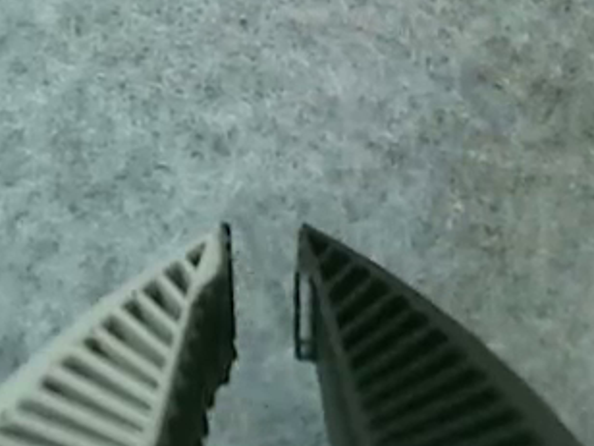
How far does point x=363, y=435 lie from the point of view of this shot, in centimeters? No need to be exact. Approximately 9 centimeters.
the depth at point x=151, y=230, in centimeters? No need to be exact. Depth: 15 centimeters.
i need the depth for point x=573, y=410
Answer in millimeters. The camera is 157 millimeters from point x=573, y=410.
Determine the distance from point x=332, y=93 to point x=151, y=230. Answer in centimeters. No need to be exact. Around 4 centimeters.
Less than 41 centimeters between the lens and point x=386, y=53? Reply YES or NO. YES.
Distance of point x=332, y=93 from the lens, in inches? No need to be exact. Depth: 6 inches.
